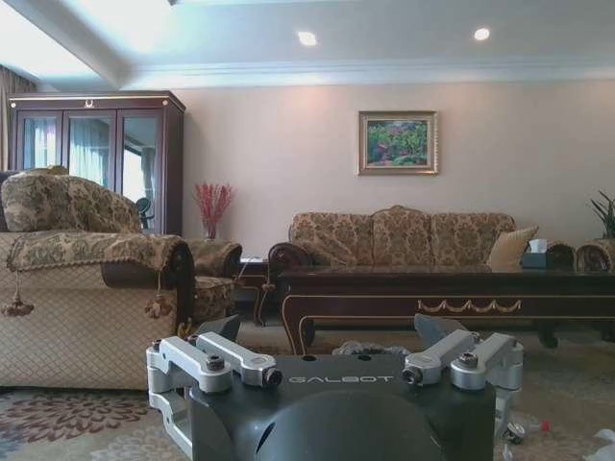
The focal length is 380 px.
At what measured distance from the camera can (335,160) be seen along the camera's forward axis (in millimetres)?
3643

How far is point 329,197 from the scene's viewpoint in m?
3.633

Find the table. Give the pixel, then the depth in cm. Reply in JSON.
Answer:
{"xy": [452, 289], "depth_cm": 159.3}

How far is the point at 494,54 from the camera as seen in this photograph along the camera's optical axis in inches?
137.91

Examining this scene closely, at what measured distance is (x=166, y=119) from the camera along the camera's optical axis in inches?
131.20

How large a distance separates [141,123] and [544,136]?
373.8 cm

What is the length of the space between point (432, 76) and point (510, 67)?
0.746 metres

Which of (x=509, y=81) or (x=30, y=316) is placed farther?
(x=509, y=81)

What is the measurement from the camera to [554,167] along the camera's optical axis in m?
3.535

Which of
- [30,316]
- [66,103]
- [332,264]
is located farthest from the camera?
[66,103]

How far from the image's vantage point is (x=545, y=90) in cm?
357.1

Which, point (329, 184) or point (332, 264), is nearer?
point (332, 264)

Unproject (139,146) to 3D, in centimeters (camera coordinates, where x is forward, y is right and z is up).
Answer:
(336.6, -150.7, 79.7)

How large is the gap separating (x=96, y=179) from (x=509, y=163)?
3.788 metres

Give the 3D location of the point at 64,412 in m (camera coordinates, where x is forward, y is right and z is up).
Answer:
(1.334, -0.867, -0.633)

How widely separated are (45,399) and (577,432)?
188.6 cm

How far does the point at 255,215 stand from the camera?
3.660 metres

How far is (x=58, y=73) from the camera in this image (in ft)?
11.357
